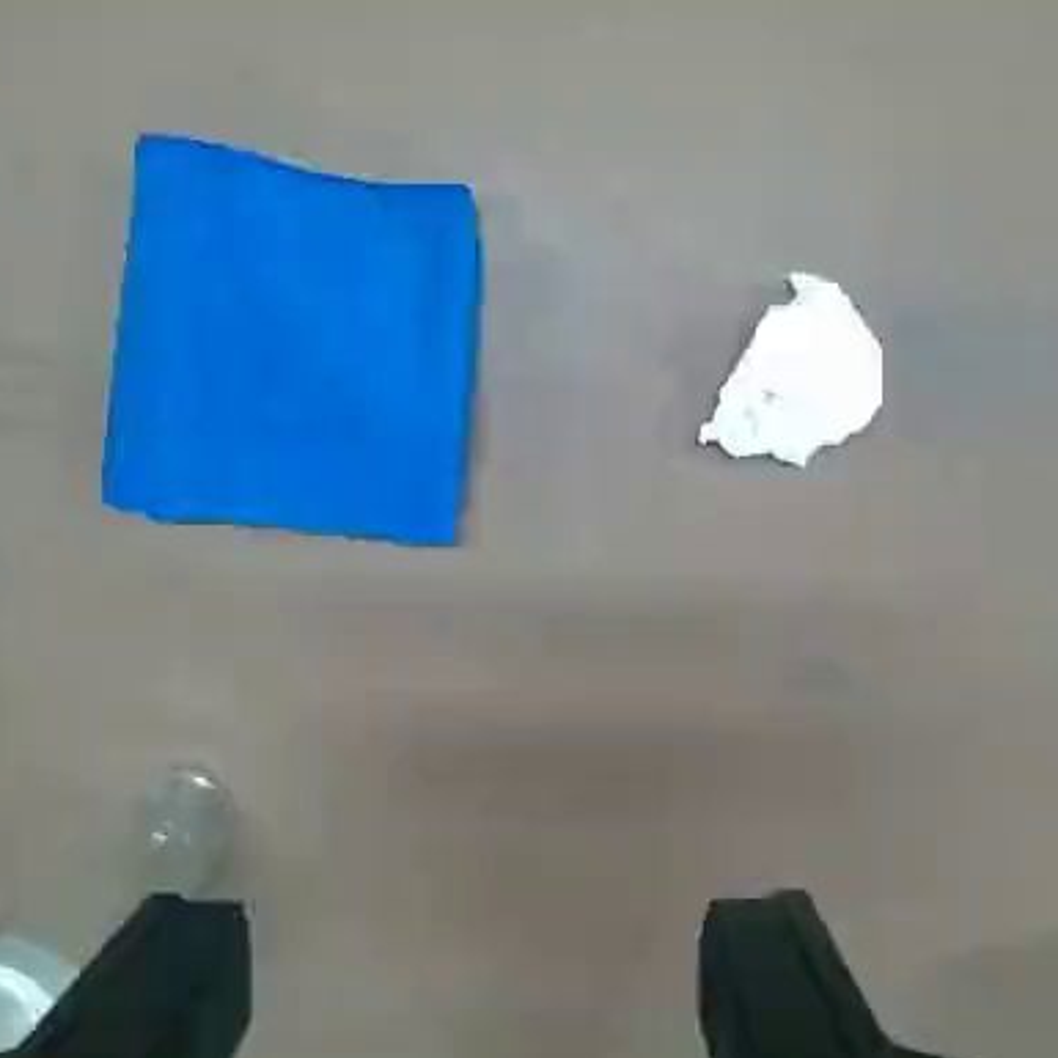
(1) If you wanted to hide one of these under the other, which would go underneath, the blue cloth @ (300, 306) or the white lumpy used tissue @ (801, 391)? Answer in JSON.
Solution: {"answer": "the white lumpy used tissue"}
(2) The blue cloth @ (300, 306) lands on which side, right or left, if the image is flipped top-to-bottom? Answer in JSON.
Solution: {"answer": "left"}
